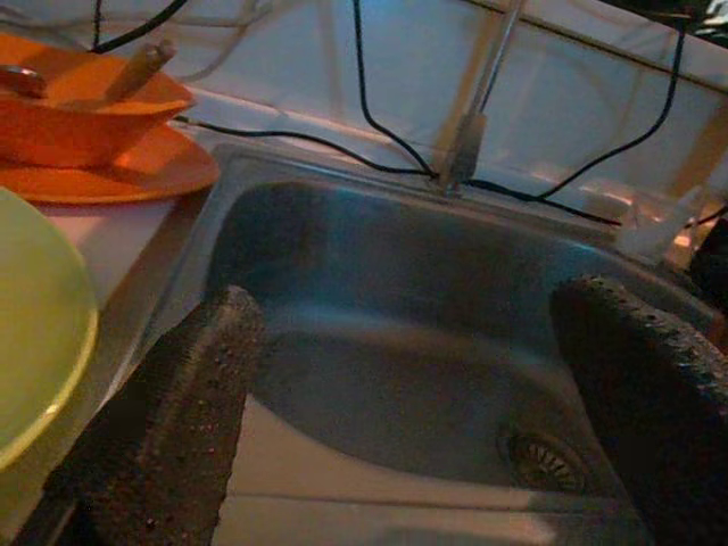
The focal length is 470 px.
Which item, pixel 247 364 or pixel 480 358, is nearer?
pixel 247 364

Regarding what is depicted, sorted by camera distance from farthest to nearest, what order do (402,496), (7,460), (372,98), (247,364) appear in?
(372,98) → (402,496) → (7,460) → (247,364)

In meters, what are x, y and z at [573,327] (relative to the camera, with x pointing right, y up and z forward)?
(0.042, -0.011, 0.094)

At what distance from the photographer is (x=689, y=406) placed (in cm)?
6.5

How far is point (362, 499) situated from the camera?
0.514 ft

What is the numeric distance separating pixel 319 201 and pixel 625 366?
406 mm

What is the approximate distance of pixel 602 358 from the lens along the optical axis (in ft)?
0.277

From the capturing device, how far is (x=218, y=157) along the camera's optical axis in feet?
1.403

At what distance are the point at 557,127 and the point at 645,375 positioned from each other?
57.1 cm

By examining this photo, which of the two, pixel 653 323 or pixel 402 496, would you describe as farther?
pixel 402 496

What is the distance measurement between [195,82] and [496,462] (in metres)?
0.505

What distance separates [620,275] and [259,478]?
0.496m

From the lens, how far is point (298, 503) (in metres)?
0.148

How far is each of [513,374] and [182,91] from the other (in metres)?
0.468

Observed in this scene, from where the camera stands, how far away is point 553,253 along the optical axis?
0.534 meters

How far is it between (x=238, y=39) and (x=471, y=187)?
0.318m

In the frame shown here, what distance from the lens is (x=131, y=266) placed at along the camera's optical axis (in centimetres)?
24.0

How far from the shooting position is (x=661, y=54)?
0.525 m

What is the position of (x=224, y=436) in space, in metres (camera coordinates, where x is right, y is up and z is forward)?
(-0.024, -0.028, 0.078)

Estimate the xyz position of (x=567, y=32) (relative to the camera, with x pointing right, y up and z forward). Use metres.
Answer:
(0.219, 0.266, 0.505)

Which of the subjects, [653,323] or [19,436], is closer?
[653,323]

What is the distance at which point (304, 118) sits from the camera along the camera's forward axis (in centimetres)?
52.4

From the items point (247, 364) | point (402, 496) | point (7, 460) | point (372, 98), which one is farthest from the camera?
point (372, 98)
